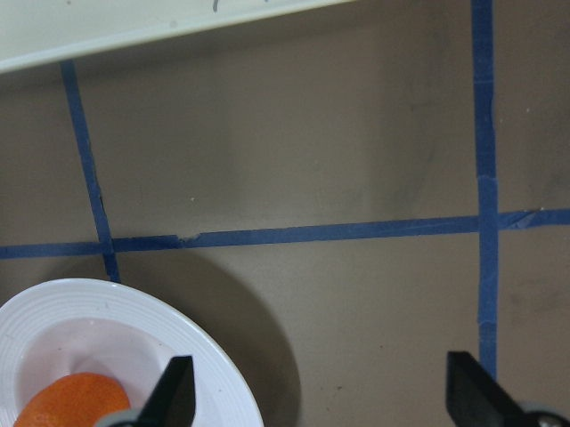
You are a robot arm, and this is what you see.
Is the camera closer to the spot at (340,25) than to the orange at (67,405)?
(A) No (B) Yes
(B) Yes
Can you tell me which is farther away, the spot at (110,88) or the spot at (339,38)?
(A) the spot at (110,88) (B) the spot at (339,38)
(A) the spot at (110,88)
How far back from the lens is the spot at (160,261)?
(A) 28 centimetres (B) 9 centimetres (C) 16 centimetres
(A) 28 centimetres
